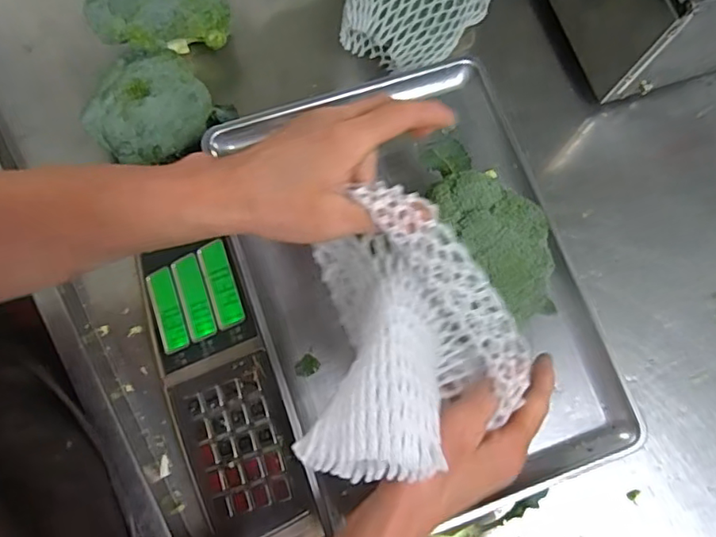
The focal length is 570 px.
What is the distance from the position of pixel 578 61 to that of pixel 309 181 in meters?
0.461

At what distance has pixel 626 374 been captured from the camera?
55.8 cm

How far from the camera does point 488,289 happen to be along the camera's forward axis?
0.326m

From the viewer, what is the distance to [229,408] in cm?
46.0

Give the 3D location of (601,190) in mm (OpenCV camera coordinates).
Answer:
(254, -81, 598)

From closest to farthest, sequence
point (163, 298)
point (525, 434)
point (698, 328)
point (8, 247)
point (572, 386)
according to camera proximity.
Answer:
point (8, 247) < point (525, 434) < point (572, 386) < point (163, 298) < point (698, 328)

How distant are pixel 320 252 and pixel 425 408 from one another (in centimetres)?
13.5

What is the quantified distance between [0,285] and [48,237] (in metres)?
0.043

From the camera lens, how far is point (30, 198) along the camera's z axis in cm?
31.6

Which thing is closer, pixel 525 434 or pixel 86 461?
pixel 525 434

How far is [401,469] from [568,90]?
0.521 metres

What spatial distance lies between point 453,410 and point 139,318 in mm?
315

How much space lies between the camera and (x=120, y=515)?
0.409m

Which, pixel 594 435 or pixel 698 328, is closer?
pixel 594 435

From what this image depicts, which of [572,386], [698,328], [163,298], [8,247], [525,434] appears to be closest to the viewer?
[8,247]

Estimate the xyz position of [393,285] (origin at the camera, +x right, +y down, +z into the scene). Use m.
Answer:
(0.020, 0.010, 0.324)

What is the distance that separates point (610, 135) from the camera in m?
0.622

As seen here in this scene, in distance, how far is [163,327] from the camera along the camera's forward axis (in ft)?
1.644

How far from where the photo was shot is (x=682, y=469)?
0.534 metres

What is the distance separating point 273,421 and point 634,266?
1.274 ft

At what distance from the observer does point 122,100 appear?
0.496m

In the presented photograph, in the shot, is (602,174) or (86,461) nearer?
(86,461)

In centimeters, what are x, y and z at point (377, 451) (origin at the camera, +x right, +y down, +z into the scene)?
(0.9, 8.1, 25.2)
